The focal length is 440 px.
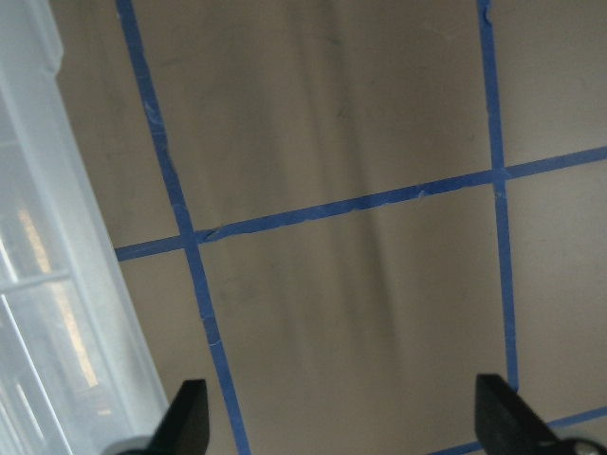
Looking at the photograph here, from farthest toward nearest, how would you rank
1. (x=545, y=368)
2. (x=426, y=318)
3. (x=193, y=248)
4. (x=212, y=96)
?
(x=545, y=368) → (x=426, y=318) → (x=193, y=248) → (x=212, y=96)

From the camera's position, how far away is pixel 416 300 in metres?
0.36

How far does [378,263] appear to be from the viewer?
0.34 metres

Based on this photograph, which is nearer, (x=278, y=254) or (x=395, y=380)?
(x=278, y=254)

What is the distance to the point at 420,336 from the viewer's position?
36.4 centimetres

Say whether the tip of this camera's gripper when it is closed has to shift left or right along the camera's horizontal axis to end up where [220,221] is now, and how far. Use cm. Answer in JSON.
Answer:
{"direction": "left", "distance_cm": 7.3}

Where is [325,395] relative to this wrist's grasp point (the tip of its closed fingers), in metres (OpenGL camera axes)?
(0.005, -0.082, -0.206)

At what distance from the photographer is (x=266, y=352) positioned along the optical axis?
1.146 ft

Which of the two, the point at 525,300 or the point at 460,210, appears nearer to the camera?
the point at 460,210

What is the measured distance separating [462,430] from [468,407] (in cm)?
2.4

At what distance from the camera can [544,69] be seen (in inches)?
12.75

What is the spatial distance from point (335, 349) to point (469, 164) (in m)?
0.18

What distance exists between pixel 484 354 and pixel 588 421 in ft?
0.45

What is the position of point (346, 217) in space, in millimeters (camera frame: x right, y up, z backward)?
(31, 8, -332)

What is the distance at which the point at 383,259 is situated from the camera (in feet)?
1.13

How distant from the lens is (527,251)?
1.174ft

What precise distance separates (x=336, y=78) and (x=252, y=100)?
6.0cm

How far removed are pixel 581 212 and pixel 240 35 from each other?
29.7 centimetres

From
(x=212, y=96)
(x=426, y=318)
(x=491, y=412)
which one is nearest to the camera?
(x=491, y=412)

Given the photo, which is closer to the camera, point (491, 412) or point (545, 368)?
point (491, 412)

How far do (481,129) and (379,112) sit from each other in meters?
0.08

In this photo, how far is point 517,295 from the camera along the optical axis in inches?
14.42

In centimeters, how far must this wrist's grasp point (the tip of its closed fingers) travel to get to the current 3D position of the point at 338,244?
18.2

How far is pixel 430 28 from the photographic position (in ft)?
1.01

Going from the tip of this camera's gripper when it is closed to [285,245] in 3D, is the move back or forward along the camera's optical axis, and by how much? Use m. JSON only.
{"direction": "forward", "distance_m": 0.171}

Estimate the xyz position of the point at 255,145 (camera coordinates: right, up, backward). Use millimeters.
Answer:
(-35, 58, -310)

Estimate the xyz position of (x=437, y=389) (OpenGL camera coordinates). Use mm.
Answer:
(113, -139, -378)
